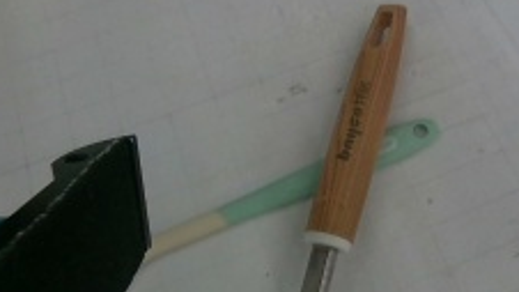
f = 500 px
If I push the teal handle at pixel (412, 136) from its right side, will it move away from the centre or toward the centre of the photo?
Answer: toward the centre
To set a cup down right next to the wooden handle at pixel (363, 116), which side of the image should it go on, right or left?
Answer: right
